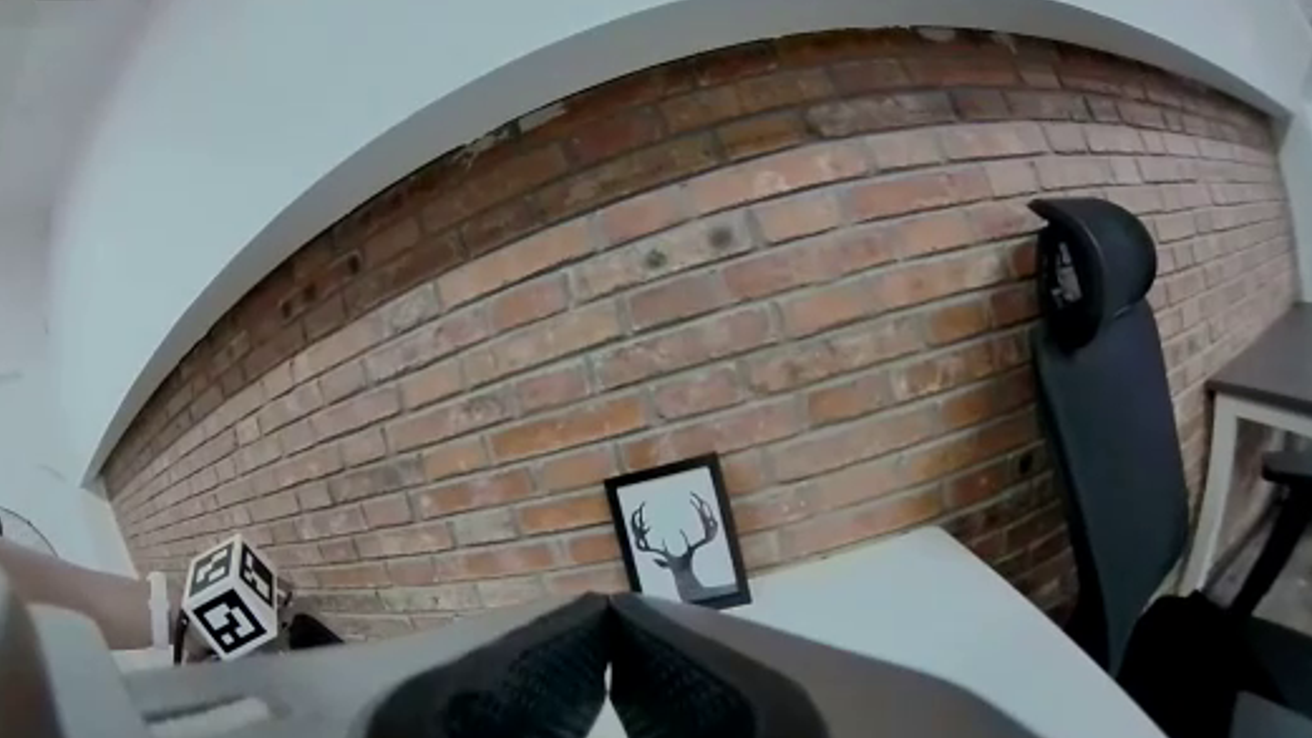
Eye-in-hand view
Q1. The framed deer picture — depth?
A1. About 473 mm

